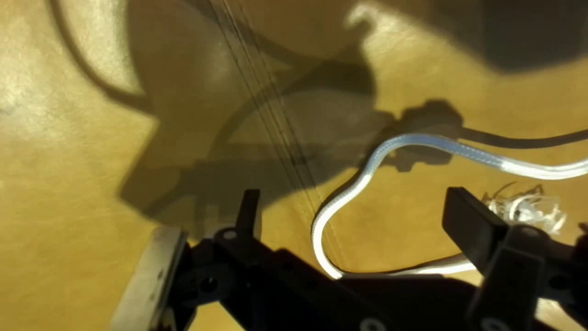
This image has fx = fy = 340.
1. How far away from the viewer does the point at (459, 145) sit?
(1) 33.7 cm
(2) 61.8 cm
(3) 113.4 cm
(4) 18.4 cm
4
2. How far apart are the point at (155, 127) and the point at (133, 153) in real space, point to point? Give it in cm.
1.9 cm
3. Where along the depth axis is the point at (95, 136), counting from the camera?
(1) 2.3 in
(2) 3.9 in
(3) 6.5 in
3
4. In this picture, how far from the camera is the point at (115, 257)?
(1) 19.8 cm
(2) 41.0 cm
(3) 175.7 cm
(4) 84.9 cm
1
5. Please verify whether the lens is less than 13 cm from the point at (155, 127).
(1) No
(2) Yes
1
